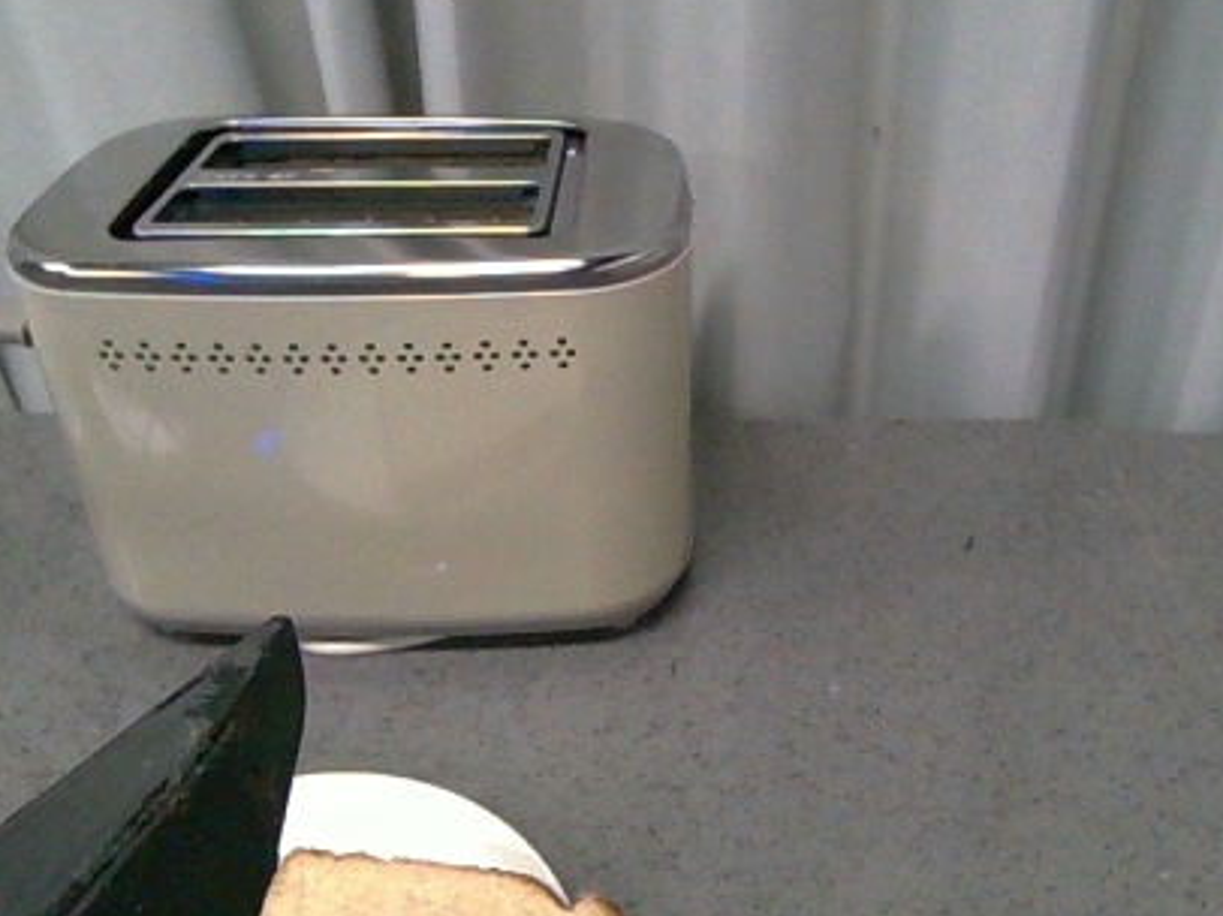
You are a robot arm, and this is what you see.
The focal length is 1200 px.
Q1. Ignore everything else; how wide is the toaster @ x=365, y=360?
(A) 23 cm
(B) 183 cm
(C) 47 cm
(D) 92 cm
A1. (A) 23 cm

